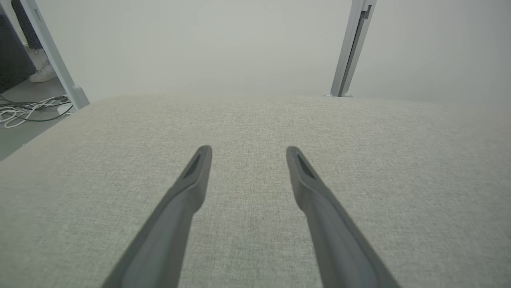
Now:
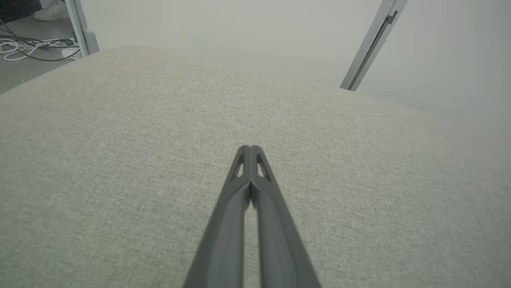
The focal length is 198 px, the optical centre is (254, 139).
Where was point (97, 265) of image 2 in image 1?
out of view
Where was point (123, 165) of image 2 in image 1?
[85, 248]
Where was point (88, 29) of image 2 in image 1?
[76, 85]
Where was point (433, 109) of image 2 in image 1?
[433, 93]
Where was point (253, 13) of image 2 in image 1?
[227, 38]
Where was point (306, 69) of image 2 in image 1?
[292, 81]
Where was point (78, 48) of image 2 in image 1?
[71, 103]
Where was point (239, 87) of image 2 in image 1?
[215, 122]
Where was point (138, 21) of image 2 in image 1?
[120, 68]
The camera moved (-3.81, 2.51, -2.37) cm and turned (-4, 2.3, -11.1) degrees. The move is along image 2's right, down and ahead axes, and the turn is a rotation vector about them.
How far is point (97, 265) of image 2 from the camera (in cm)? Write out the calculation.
In image 1: out of view, so can't triangulate
Depth by eye ≈ 12.3 cm
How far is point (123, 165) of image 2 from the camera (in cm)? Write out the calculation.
In image 1: (85, 248)
Lens distortion: too large to triangulate
Depth by eye ≈ 17.5 cm
